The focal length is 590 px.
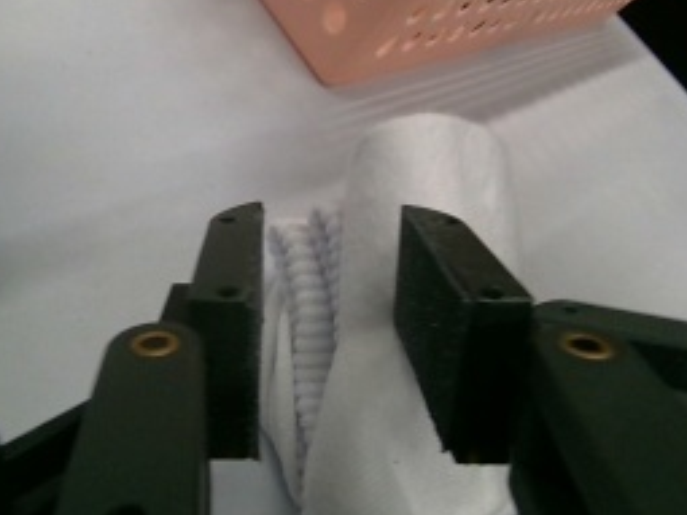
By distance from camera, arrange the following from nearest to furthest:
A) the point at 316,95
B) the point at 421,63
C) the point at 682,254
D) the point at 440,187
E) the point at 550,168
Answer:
the point at 440,187 → the point at 316,95 → the point at 421,63 → the point at 550,168 → the point at 682,254

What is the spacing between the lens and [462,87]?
254 mm

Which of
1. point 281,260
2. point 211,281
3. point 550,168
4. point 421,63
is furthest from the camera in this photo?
point 550,168

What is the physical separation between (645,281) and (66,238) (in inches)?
9.17

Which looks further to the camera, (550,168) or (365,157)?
(550,168)

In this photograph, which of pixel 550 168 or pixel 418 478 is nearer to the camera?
pixel 418 478

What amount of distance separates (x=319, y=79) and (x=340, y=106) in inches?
0.48

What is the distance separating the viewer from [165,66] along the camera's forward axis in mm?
168

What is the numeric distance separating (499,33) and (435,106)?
2.26 inches

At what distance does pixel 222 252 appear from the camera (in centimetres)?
8.8

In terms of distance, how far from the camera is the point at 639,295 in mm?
254

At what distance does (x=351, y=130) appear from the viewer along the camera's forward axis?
0.20 meters

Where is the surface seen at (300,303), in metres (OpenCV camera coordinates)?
(-0.010, 0.011, 0.137)

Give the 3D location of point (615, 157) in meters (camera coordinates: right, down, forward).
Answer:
(0.132, -0.049, 0.303)

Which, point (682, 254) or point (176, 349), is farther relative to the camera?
point (682, 254)

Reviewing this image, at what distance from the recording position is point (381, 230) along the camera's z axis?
117mm

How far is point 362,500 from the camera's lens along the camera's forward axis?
94mm

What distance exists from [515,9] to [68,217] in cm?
19.7

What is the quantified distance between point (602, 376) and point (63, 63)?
14.7cm

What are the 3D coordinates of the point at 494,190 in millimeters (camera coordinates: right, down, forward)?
(37, -17, 149)

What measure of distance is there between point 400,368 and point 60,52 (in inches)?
4.88

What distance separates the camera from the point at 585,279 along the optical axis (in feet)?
0.78

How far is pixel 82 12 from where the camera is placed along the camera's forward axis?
0.525ft
